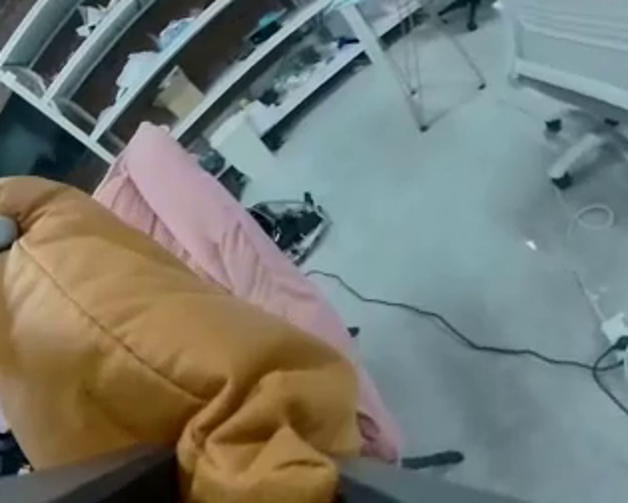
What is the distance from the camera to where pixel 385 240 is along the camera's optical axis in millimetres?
1208

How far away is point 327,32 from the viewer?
2481 mm

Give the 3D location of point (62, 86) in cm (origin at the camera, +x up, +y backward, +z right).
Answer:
(120.7, -148.7, -159.2)

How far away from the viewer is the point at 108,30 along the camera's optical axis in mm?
1507

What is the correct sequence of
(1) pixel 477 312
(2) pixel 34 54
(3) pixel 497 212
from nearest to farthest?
(1) pixel 477 312 → (3) pixel 497 212 → (2) pixel 34 54

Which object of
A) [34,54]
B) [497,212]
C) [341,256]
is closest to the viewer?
[497,212]

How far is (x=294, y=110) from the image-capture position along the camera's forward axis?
2505 mm

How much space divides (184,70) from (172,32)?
0.586 metres

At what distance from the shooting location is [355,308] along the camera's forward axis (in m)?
1.094

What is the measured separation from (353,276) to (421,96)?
1144 mm

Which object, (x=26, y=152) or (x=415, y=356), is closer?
(x=415, y=356)

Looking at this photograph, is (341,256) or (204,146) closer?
(341,256)

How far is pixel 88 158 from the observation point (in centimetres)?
214.1

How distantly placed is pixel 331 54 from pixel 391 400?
2418mm

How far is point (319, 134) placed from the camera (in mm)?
2006

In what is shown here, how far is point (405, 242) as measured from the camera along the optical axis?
115.3cm

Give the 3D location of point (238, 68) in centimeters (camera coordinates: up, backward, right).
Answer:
(126.3, -190.1, -45.3)

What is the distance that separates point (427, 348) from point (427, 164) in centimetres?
80.4

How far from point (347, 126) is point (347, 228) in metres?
0.843

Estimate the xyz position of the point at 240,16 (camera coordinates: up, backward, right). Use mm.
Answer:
(1938, -2155, -484)

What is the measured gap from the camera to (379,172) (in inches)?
57.70

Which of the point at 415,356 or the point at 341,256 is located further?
the point at 341,256

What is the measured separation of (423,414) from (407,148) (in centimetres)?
115.3
